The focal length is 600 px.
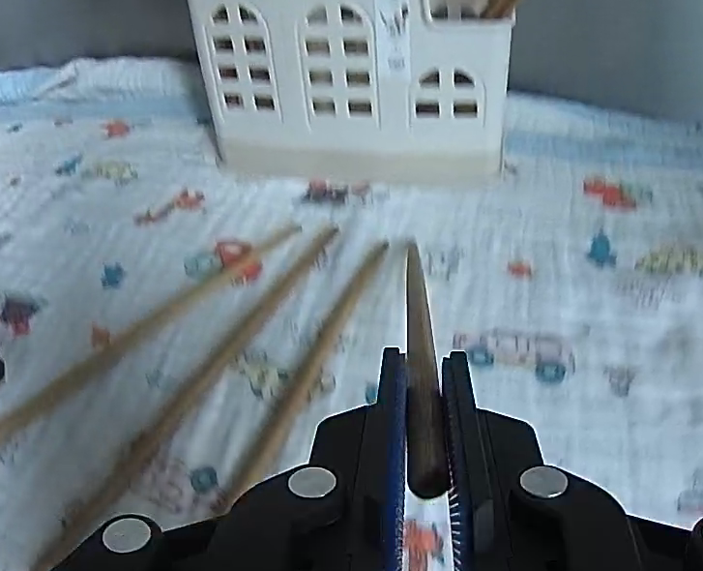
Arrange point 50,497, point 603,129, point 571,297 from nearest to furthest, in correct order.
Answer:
1. point 50,497
2. point 571,297
3. point 603,129

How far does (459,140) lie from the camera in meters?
0.345

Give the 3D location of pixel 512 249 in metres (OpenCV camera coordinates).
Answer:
(0.087, -0.019, 0.317)

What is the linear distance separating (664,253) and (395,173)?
17.0cm

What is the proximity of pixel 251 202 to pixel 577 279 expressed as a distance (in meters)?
0.199

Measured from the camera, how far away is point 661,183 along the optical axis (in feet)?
1.154

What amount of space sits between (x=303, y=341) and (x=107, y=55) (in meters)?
0.393

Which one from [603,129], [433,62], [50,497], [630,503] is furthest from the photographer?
[603,129]

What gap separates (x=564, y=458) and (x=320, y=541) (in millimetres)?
179

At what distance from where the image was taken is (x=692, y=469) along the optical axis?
8.14 inches

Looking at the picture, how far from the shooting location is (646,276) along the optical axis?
0.950 feet

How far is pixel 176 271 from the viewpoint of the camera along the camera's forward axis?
0.323m

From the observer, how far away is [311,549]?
7.1cm

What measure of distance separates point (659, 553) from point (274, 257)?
0.916ft

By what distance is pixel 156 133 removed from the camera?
0.443 m

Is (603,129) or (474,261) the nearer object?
(474,261)

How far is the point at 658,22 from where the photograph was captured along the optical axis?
1.216 feet

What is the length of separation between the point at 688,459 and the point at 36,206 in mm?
418

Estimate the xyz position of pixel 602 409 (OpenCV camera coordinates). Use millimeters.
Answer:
(106, 55, 236)

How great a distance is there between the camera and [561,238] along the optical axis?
32.0 centimetres

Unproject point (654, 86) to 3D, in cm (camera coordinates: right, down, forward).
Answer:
(23.6, -15.3, 40.5)

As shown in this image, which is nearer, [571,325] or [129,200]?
[571,325]

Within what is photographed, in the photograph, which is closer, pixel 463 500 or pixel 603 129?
pixel 463 500
